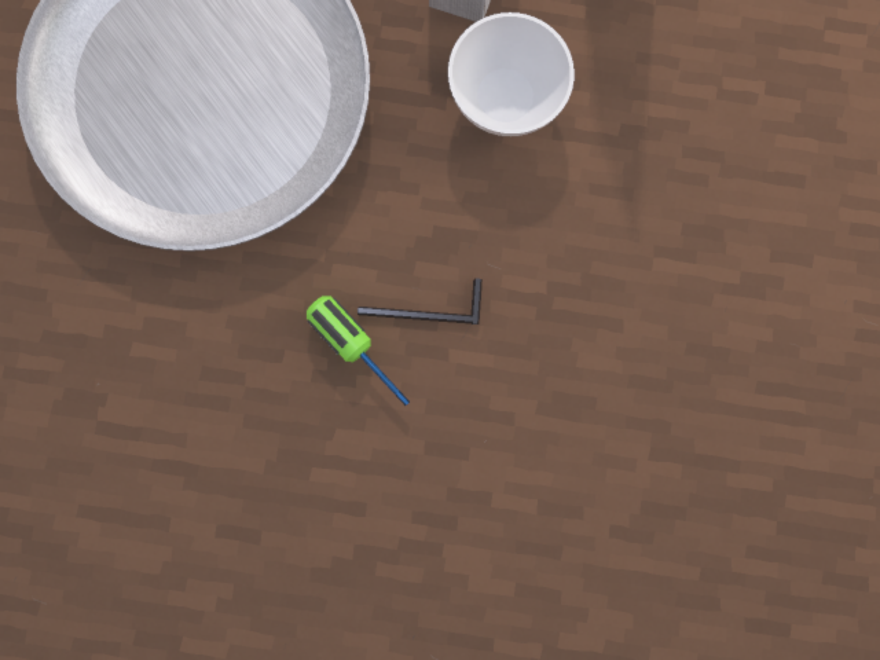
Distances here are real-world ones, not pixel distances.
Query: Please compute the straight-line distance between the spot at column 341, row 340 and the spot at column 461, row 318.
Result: about 8.1cm
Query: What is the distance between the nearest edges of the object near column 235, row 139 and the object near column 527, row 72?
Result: about 5.3cm
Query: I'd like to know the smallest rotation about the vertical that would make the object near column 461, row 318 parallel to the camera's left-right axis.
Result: about 4°
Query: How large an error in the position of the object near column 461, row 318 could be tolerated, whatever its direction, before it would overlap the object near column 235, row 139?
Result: about 7.1cm
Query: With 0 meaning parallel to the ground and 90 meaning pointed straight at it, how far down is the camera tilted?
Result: about 84°
